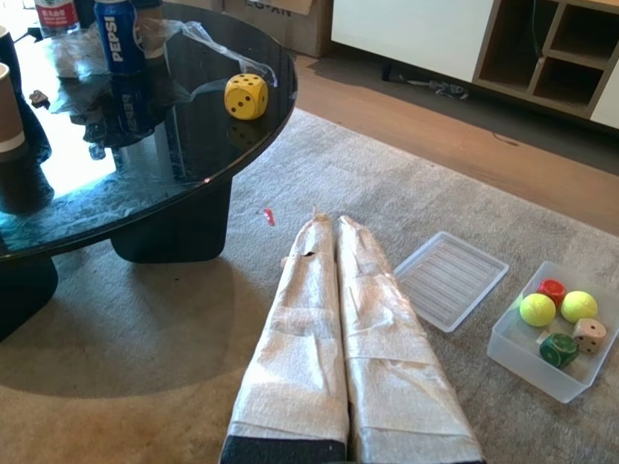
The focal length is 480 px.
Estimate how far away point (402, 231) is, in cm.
121.4
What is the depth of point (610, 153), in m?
1.520
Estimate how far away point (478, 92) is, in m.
1.801
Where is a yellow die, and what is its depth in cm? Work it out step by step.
Position in the image: (244, 92)
Edges: (246, 74), (246, 119)
Apparent size = 119 - 74 = 45 px
True size ≈ 6.4 cm
Depth = focal length · true size / apparent size = 480 · 6.4 / 45 = 68.3 cm
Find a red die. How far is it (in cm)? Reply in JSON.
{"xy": [552, 289], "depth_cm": 100.5}
